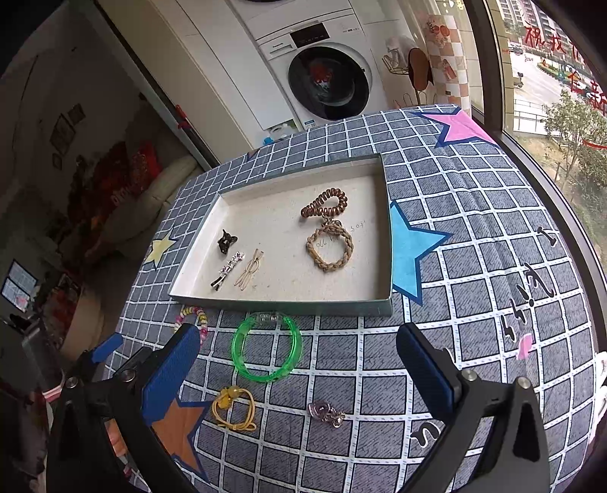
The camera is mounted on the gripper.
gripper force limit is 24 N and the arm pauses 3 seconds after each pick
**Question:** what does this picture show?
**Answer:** a gripper is held over a table with a checked, star-patterned cloth, where bracelets and hair accessories sit in and around a shallow tray.

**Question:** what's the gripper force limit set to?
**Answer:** 24 N

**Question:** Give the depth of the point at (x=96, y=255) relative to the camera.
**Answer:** Its depth is about 2.027 meters.

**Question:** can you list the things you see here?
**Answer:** there's a shallow tray with beaded bracelets and hair clips, a green ring, a yellow hair tie, a colourful bead bracelet, a small shiny silvery piece, a patterned tablecloth, a front-loading washer and the gripper's two jaws.

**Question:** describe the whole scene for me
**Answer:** a table covered in a grey-blue checked cloth with colourful stars holds a pale shallow tray with beaded bracelets and hair clips in it, and more accessories lie loose in front. a white washing machine stands behind the table and a window on the right looks out on a street. the left side is a dim room with a sofa, and the gripper's jaws reach in from the bottom.

